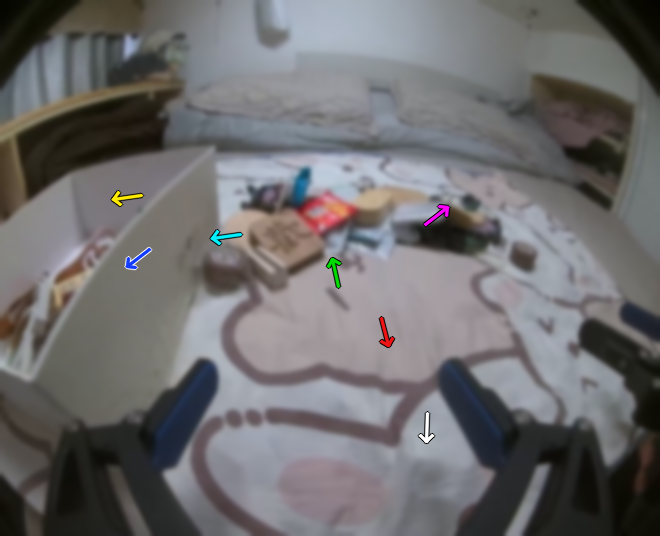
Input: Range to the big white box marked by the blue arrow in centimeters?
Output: 11.4 cm
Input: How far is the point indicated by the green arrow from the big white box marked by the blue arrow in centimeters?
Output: 21.5 cm
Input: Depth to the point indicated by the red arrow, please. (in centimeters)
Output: 20.0 cm
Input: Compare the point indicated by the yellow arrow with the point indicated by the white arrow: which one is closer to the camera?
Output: The point indicated by the white arrow
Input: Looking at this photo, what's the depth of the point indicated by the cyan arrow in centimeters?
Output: 29.6 cm
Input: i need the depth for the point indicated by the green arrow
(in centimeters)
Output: 29.6 cm
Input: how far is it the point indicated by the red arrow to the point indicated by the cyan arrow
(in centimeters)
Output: 23.4 cm
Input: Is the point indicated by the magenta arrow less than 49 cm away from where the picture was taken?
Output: Yes
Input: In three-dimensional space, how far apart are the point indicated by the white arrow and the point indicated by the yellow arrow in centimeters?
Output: 45.5 cm
